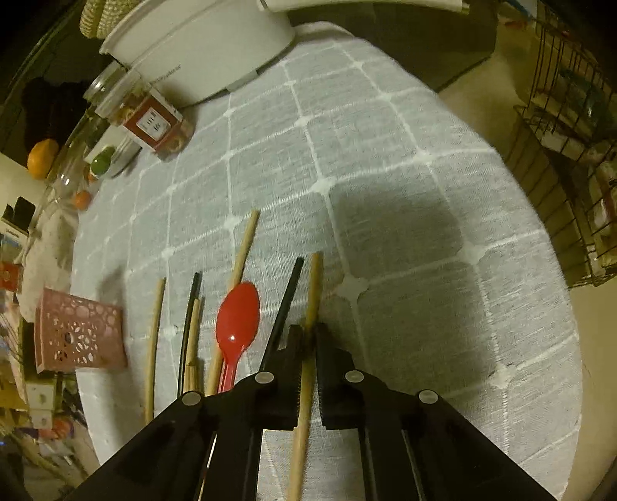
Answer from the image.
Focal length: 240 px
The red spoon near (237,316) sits 13.6 centimeters from the camera.
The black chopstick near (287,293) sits 13.8 centimeters from the camera.
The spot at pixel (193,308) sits 15.5 centimeters from the camera.
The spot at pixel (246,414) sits 6.2 centimeters from the camera.
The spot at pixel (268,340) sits 13.5 centimeters from the camera.
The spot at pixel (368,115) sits 14.8 centimeters from the camera.
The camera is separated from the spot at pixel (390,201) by 13.0 centimeters.
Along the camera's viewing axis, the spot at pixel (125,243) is 21.2 centimeters out.
